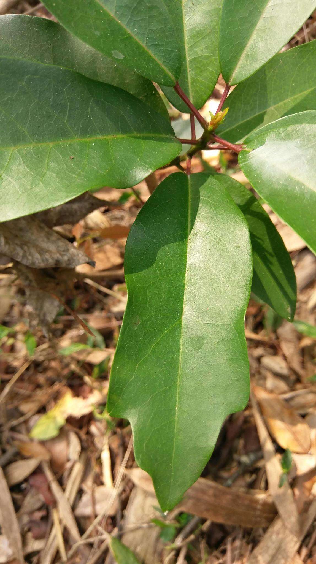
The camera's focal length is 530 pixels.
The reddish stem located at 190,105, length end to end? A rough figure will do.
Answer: Best guess, 0.02 meters.
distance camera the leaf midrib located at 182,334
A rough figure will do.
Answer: That's 0.18 meters.
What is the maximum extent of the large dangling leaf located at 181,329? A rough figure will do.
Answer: Somewhere around 0.12 meters.
